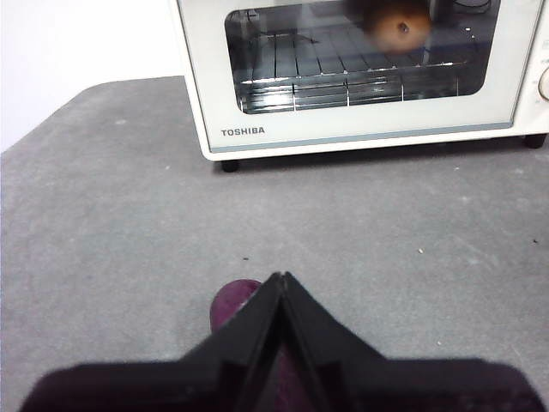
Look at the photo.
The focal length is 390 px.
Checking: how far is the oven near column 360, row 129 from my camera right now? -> approximately 375 mm
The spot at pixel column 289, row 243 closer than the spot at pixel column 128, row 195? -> yes
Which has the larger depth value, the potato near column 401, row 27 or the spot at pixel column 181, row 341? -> the potato near column 401, row 27
